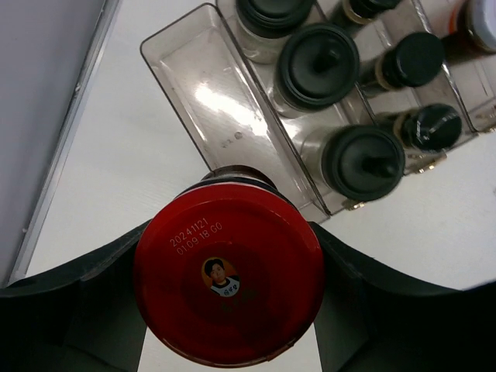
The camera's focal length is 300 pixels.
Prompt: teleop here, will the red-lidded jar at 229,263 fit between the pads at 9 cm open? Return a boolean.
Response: true

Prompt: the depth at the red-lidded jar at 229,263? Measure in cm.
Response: 9.8 cm.

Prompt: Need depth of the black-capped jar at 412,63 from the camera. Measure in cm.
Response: The black-capped jar at 412,63 sits about 22.9 cm away.

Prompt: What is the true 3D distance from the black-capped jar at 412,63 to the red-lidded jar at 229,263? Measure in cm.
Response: 22.2 cm

